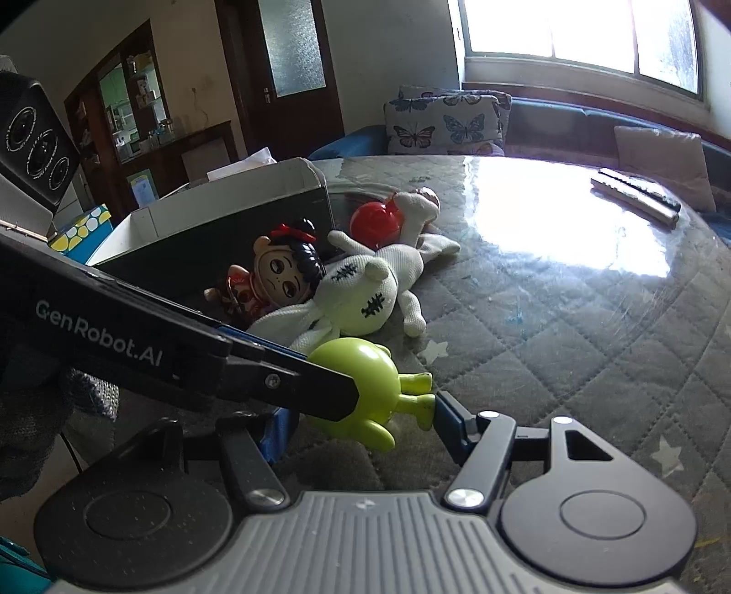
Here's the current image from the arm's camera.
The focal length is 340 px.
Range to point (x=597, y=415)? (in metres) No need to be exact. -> Point (x=597, y=415) is at a depth of 0.15 m.
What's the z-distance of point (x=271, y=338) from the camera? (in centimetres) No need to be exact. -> Point (x=271, y=338) appears at a camera distance of 19 cm.
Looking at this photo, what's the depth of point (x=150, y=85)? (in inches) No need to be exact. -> Seen from the camera, point (x=150, y=85) lies at a depth of 83 in.
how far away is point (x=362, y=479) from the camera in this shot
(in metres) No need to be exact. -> The camera sees point (x=362, y=479) at a depth of 0.15 m.
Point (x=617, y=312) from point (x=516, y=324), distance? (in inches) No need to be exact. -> From point (x=617, y=312) to point (x=516, y=324) it is 4 in.
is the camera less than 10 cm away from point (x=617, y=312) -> No
